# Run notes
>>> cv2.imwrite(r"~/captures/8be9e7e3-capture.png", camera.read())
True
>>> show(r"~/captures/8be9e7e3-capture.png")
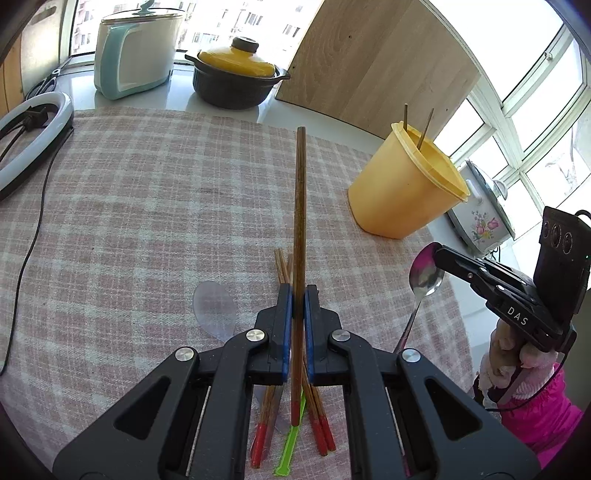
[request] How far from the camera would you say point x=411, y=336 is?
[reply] 26.1 centimeters
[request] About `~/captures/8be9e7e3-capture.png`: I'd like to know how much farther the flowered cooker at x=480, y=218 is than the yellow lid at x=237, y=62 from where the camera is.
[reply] 15.4 centimeters
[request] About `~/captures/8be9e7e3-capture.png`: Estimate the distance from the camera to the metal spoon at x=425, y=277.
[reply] 18.4 centimeters
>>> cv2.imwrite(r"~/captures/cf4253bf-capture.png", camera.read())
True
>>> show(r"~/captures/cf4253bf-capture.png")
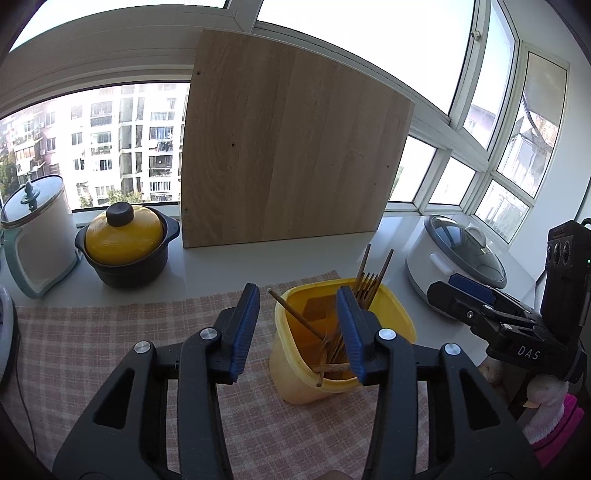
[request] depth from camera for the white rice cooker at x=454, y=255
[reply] 37.5 centimeters
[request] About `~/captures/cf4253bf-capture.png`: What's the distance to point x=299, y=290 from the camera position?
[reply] 23.0 centimeters
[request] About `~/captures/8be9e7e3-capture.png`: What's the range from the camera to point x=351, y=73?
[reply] 41.9 centimeters
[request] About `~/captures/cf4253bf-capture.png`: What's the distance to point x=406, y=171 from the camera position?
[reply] 82.8 centimeters
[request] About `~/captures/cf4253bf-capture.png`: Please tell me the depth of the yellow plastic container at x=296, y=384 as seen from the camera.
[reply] 18.9 centimeters
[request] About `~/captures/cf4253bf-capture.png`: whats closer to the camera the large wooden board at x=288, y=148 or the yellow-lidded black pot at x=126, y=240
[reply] The yellow-lidded black pot
